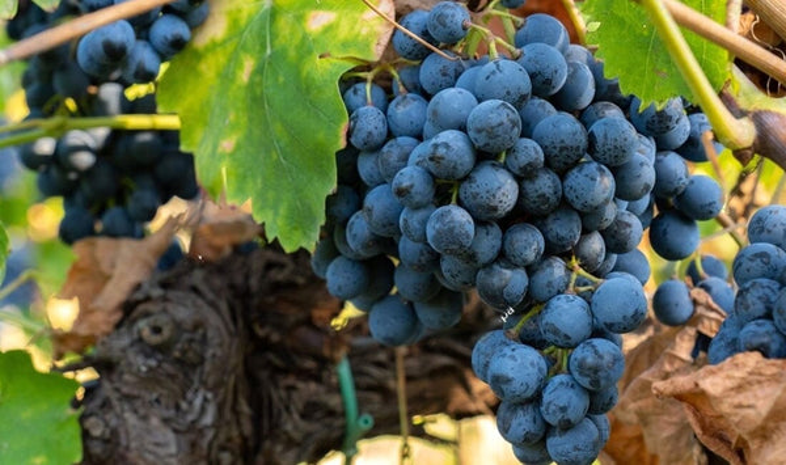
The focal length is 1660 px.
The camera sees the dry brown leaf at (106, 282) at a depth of 567 millimetres.
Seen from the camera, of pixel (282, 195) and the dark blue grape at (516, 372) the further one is pixel (282, 195).
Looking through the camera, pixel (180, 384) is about 552 millimetres away.
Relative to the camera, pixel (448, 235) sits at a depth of 403 millimetres.
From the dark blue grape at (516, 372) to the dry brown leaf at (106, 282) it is 212 millimetres.
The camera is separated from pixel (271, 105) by 467 millimetres.
